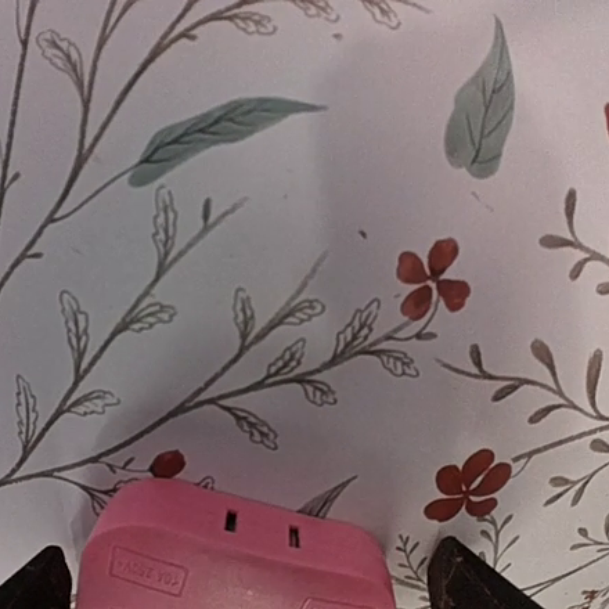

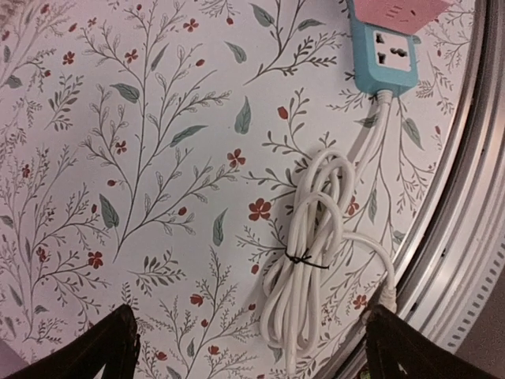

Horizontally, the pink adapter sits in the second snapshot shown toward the right.
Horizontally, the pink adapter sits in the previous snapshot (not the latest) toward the left.
